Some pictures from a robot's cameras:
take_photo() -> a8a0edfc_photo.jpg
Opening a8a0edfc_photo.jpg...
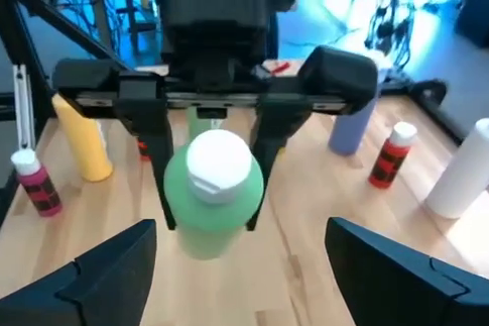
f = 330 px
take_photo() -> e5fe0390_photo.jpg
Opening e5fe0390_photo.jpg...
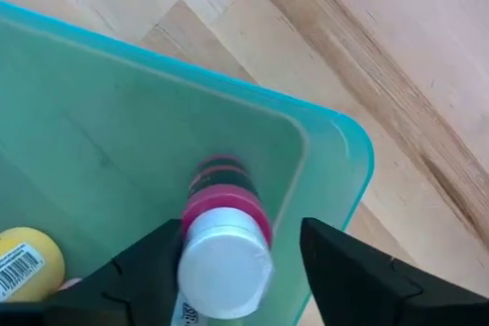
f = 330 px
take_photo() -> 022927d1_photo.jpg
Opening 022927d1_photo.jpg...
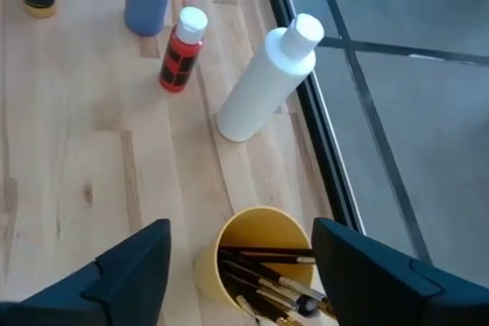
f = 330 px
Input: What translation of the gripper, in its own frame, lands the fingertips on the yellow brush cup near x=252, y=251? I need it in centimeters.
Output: It needs 2.0 cm right, 10.7 cm down and 15.5 cm forward.
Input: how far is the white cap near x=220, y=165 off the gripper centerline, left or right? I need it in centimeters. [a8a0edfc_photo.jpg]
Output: About 1.0 cm left, I think.
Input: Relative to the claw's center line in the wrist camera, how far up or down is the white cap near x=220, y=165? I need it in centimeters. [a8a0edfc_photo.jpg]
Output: That's 1.3 cm up, gripper frame.
